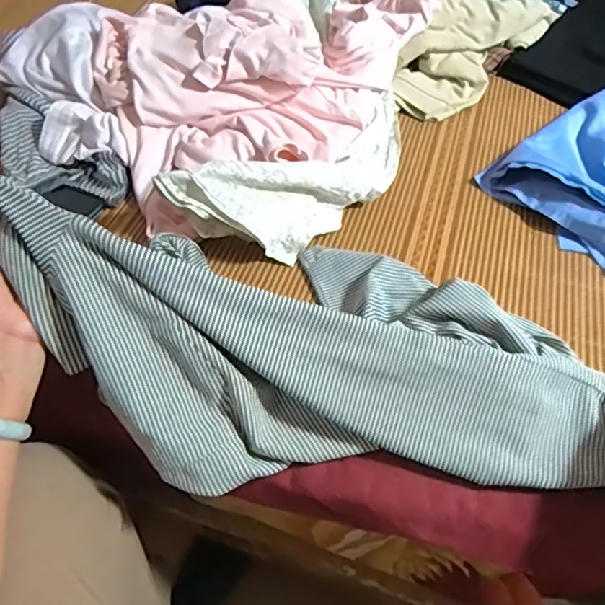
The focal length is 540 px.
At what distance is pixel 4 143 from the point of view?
0.663 meters

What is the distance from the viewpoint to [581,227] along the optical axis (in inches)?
21.91

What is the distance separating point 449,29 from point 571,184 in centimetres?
31.2

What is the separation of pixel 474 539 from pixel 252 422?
19.7 centimetres

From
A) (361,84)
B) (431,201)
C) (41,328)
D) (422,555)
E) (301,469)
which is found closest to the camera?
(41,328)

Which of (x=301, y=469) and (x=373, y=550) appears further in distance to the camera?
(x=373, y=550)

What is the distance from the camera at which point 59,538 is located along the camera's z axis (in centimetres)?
45.9

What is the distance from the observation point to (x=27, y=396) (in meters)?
0.414

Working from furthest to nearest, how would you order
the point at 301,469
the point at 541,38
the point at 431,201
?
1. the point at 541,38
2. the point at 431,201
3. the point at 301,469

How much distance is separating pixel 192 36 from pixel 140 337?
442 millimetres

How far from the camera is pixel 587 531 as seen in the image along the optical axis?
40.9 centimetres

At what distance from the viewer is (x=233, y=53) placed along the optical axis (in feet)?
2.025

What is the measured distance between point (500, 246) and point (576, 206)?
0.087 metres

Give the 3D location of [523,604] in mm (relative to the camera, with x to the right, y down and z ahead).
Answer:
(201, 273, 508)

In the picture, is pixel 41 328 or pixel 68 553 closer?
pixel 41 328

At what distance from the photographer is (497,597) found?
20.43 inches

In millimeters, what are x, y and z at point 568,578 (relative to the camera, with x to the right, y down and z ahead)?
(198, 205, 415)

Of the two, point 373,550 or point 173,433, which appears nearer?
point 173,433

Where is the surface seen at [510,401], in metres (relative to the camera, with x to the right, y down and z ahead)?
(0.164, 0.077, 0.431)

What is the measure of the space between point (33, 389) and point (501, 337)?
14.93 inches

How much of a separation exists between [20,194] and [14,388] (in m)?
0.146

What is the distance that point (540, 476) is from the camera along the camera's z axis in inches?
16.47

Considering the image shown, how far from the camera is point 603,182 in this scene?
59.1cm
